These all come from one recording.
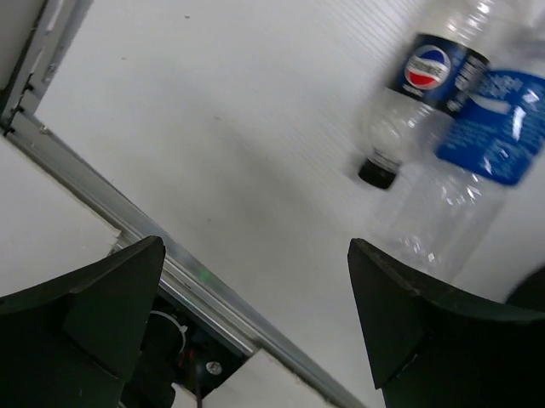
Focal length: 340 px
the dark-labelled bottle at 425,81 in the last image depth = 8.9 inches.
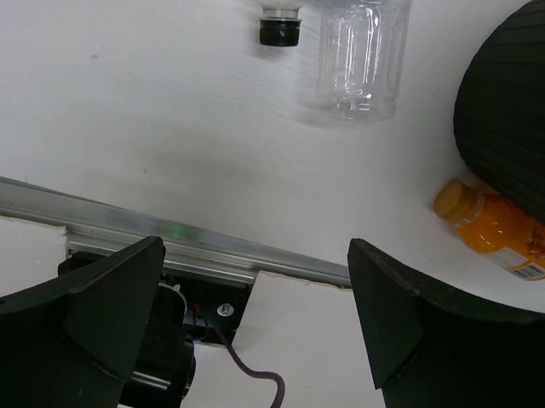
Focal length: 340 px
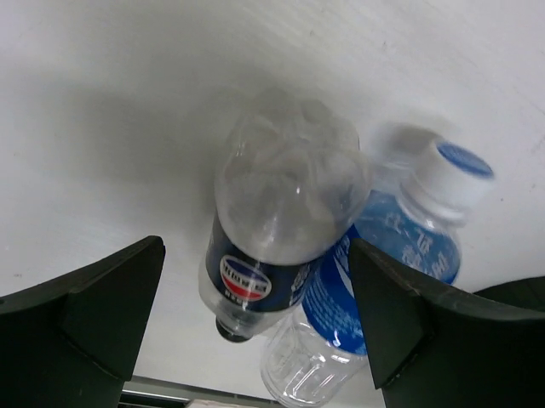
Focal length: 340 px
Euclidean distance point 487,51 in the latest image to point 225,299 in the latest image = 6.2 inches.
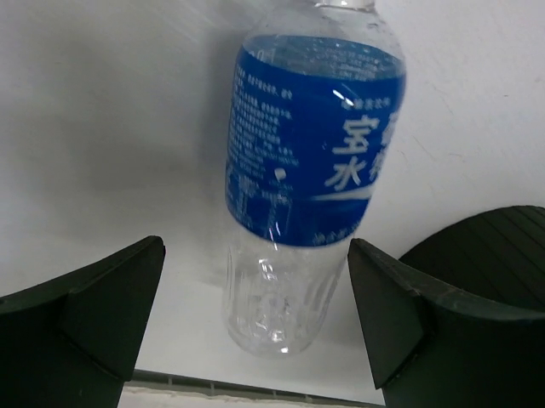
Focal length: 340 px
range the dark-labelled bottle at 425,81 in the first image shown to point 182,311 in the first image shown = 13.2 inches.
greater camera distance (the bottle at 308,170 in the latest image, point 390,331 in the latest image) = The bottle at 308,170 in the latest image.
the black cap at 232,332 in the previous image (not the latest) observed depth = 7.5 inches.
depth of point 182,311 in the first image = 15.3 inches.
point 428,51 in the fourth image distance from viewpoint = 6.1 inches.
